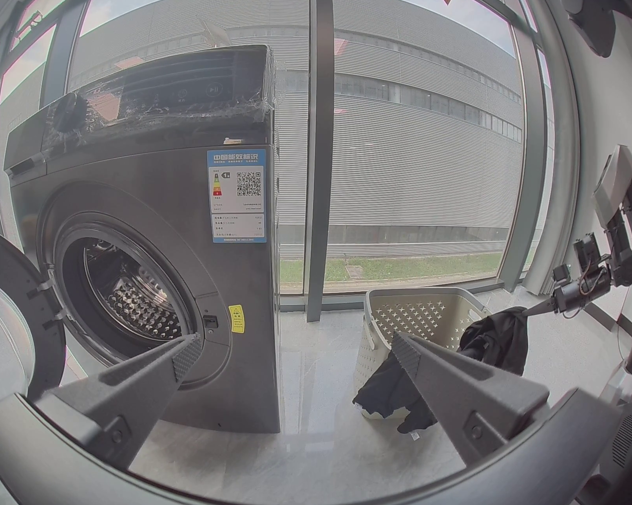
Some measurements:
Question: Determine whether the point at (262, 222) is positioned at a distance of less than 40 cm from the camera. Answer yes or no.
Answer: yes

Question: Which is closer: the point at (289, 381), the point at (394, 143)? Answer in a sentence.
Answer: The point at (289, 381) is closer to the camera.

Question: Depth estimate for the point at (398, 166), please. [centimetres] Tell me briefly.
Answer: Roughly 86.9 cm.

Question: how much further is the point at (379, 157) than the point at (199, 179) from the cam
[centimetres] Tell me briefly.
Answer: Approximately 64.5 cm.

